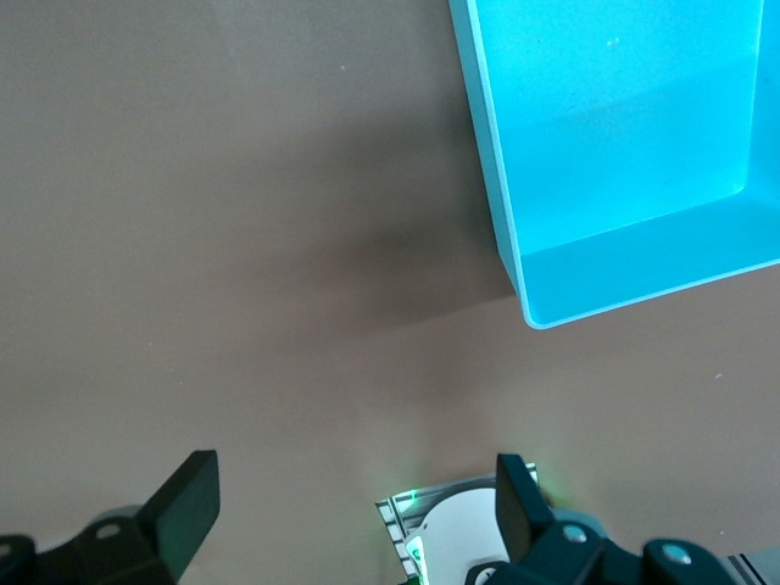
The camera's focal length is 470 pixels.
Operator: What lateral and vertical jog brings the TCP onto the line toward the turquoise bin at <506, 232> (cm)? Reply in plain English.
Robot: In its own frame, the gripper should go toward the turquoise bin at <506, 232> by 8.9 cm right and 8.3 cm up.
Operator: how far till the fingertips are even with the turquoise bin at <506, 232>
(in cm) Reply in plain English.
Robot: The forward offset of the turquoise bin at <506, 232> from the gripper's fingertips along the gripper's axis is 16.6 cm.
